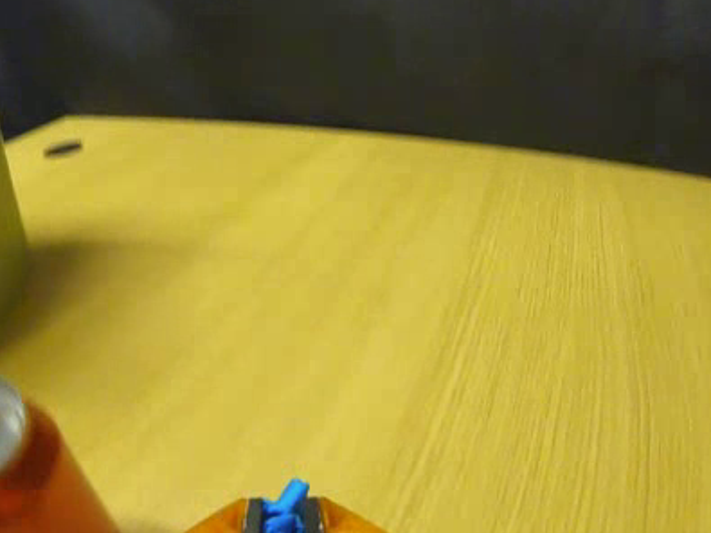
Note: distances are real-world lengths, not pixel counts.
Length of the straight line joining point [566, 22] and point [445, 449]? 52 cm
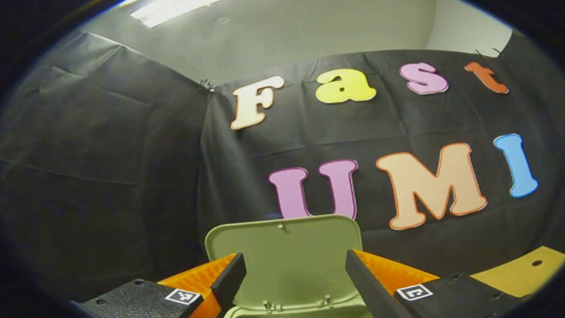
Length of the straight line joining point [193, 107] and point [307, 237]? 91 cm
